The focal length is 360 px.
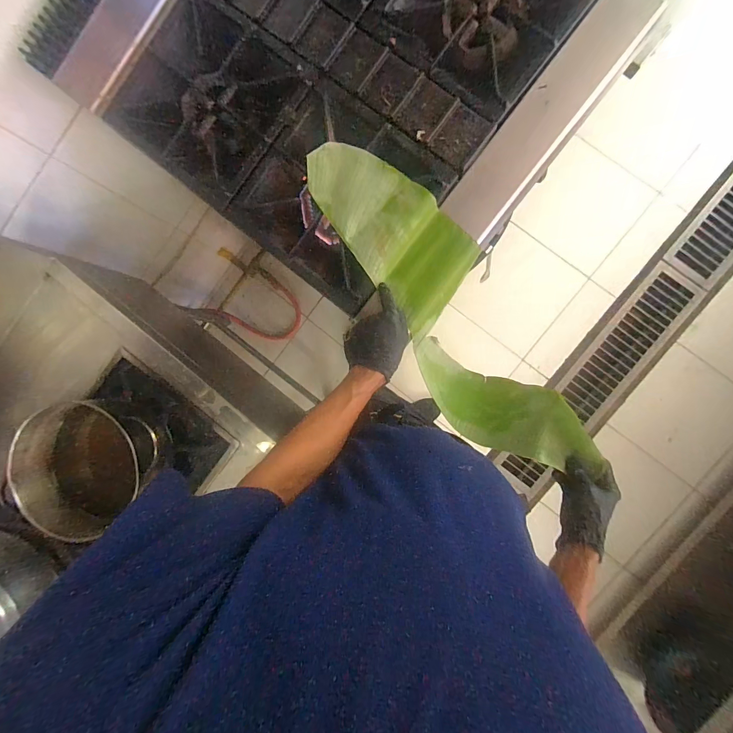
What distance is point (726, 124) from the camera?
1357mm

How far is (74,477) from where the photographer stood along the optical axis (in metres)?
0.76

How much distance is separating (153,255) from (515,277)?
1.45 m

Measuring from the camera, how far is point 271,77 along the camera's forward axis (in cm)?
64.3

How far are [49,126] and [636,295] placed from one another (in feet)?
5.97

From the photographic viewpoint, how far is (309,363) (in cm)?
144.3

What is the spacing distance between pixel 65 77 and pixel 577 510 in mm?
1087

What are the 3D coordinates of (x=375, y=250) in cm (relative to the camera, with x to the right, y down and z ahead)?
(1.5, -19.6, 61.1)

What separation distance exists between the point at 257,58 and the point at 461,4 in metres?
0.37

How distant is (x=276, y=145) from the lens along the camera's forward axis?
646mm

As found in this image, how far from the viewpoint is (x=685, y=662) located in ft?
3.50

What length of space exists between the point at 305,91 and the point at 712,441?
168.7 centimetres

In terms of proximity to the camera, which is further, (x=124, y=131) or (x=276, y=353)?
(x=276, y=353)

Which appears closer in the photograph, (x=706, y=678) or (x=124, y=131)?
(x=124, y=131)

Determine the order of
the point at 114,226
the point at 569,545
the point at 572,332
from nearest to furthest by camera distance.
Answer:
the point at 569,545 < the point at 114,226 < the point at 572,332

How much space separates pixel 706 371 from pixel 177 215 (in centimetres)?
193.7

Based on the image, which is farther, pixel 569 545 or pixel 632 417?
pixel 632 417

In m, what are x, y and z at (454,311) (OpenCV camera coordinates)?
(0.350, -0.218, 1.428)

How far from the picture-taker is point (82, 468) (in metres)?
0.78

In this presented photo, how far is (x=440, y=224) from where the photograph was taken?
2.015ft

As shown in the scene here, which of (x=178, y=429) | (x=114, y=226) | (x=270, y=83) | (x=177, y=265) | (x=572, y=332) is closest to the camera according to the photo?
(x=270, y=83)

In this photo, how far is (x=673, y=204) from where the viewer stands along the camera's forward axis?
1338 millimetres

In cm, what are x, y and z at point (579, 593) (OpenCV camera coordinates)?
(28.6, 30.4, 48.4)
